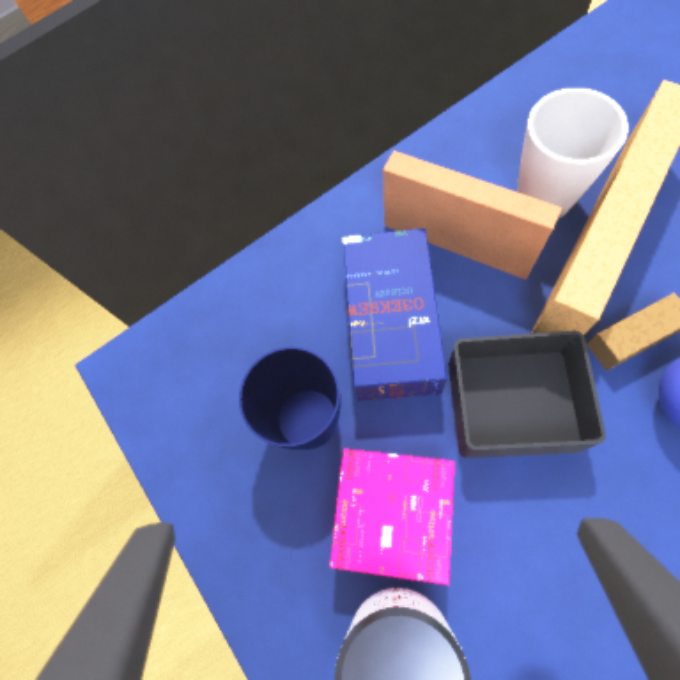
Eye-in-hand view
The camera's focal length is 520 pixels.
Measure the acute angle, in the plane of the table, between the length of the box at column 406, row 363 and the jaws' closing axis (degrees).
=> 87
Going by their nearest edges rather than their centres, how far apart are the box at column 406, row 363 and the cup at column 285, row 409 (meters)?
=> 0.013
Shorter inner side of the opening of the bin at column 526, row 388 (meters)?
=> 0.081
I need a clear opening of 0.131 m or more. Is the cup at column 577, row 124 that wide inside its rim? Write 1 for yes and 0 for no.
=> 0
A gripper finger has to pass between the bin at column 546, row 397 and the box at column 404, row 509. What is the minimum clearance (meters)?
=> 0.014
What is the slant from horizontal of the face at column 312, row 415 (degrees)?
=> 0
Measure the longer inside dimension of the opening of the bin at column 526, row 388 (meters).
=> 0.092
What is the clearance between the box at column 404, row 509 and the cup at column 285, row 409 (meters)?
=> 0.014
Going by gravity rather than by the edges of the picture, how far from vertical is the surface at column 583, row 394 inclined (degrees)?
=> 1
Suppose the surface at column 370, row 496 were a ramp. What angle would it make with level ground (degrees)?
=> 0
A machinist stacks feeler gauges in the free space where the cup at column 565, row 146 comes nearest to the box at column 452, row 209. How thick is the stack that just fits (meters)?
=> 0.030
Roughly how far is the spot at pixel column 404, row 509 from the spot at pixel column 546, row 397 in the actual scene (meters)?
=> 0.155
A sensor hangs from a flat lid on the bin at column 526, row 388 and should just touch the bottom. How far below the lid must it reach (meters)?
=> 0.044
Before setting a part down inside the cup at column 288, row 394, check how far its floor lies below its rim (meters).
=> 0.083
